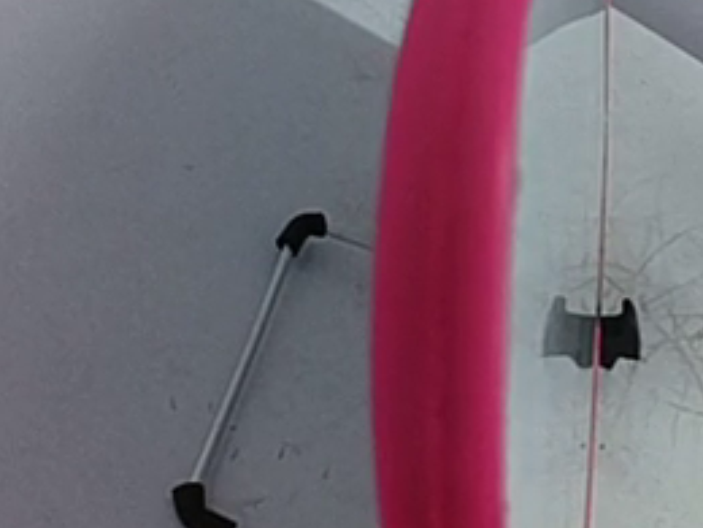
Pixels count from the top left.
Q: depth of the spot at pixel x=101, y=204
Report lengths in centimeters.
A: Roughly 39.2 cm from the viewpoint.
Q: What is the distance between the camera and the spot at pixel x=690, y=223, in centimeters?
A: The depth is 53.4 cm.
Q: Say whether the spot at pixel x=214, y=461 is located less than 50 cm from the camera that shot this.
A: Yes.
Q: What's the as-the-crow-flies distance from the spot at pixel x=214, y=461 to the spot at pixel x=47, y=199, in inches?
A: Around 5.3 in.
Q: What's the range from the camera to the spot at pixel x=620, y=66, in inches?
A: 24.6 in, roughly.
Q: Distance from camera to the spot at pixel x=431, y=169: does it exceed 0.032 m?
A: Yes.
